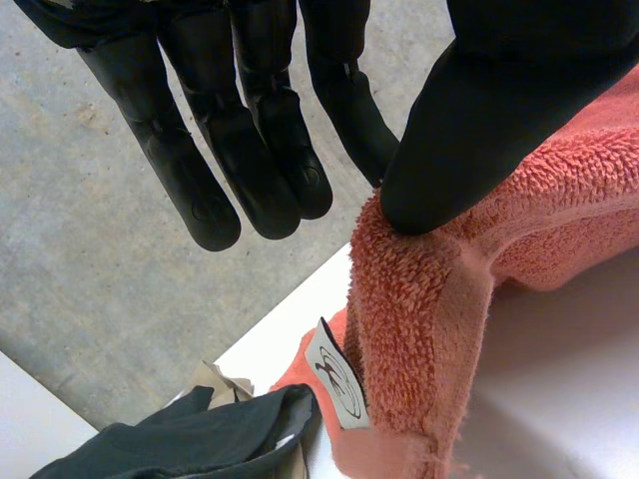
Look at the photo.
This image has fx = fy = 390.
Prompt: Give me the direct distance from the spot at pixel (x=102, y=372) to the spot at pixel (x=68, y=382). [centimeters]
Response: 4.9cm

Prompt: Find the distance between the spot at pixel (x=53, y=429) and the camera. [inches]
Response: 21.9in

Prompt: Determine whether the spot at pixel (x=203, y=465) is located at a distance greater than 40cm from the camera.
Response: Nope

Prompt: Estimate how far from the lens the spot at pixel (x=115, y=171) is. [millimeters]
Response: 584mm

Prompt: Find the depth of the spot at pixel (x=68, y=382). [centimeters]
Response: 59.9cm

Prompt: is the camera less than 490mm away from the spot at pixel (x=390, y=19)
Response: Nope

